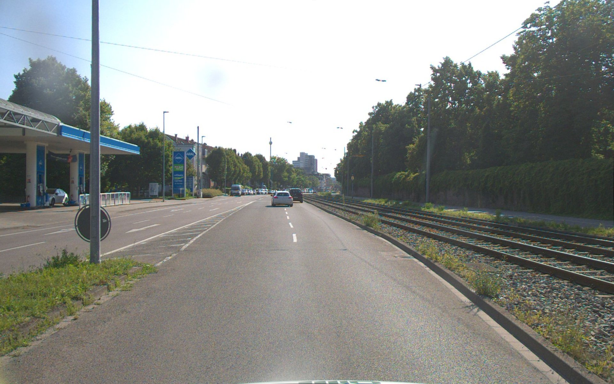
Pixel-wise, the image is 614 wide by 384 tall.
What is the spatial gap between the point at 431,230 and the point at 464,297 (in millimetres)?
12963

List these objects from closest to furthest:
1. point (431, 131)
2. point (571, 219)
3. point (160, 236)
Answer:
point (160, 236) < point (571, 219) < point (431, 131)

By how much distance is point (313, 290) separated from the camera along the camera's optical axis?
799 centimetres

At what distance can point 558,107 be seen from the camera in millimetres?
34255

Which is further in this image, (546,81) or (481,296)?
(546,81)

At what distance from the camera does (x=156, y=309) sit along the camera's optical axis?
659cm

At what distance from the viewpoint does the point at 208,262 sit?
35.6 feet

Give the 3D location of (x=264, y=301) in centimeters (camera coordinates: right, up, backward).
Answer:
(-66, -148, -717)

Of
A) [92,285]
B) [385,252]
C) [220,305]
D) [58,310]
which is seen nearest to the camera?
[58,310]

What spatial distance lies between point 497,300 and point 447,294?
37.7 inches

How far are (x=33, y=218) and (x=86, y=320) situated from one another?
25.9 metres

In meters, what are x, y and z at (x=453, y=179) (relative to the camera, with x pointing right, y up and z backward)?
(12.63, 0.78, -45.93)

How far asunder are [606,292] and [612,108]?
100 feet

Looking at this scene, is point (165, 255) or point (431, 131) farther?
point (431, 131)

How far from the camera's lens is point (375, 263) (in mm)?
11083

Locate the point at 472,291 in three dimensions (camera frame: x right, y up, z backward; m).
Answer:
(2.40, -1.47, -7.75)

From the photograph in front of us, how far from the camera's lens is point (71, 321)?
587cm

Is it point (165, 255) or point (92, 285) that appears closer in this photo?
point (92, 285)

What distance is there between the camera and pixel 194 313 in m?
6.49

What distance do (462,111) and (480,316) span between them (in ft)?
170

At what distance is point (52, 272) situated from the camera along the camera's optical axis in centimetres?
789

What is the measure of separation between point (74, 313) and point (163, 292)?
1600mm

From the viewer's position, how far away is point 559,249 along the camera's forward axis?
1288 centimetres
